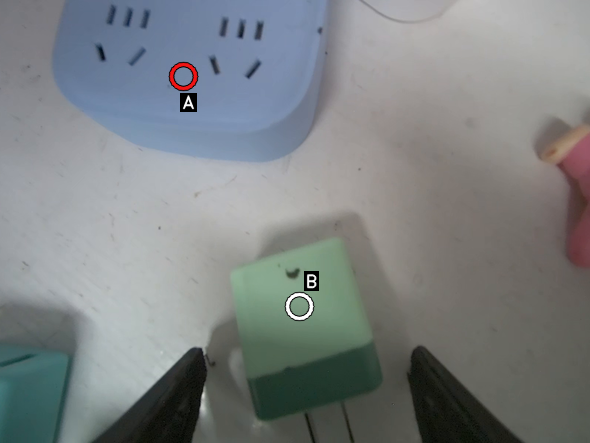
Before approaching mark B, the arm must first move 0.1 cm left and 3.0 cm up.
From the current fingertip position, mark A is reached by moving 4.1 cm left, 8.9 cm up and 3.5 cm forward.
